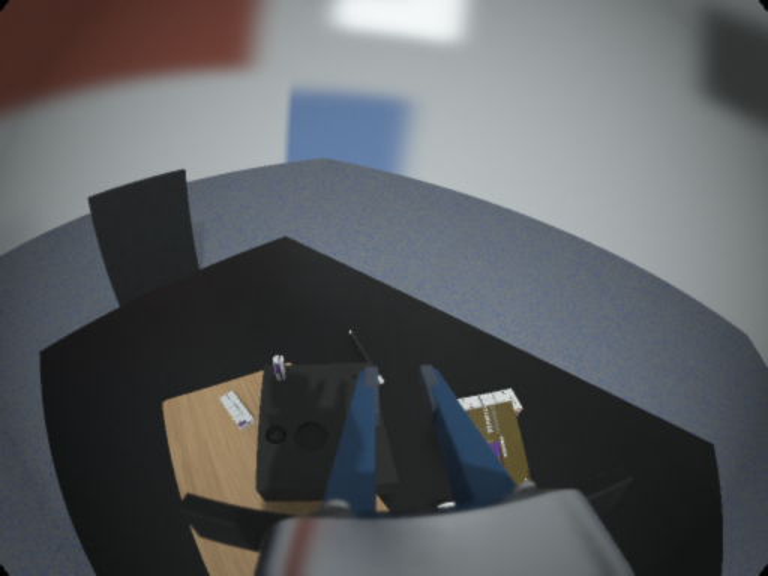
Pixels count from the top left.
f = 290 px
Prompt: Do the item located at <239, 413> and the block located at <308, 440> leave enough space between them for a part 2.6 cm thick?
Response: No

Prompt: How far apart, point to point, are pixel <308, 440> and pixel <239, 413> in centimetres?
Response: 10.9 cm

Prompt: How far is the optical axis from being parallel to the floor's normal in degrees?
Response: 57 degrees

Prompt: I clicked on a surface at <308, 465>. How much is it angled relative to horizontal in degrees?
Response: 0 degrees

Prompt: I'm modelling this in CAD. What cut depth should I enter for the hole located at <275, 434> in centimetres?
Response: 1.8 cm

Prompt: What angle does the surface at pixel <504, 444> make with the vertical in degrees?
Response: 68 degrees

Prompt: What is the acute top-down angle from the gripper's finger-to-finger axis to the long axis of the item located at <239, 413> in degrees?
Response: 42 degrees

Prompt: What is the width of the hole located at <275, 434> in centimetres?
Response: 2.5 cm

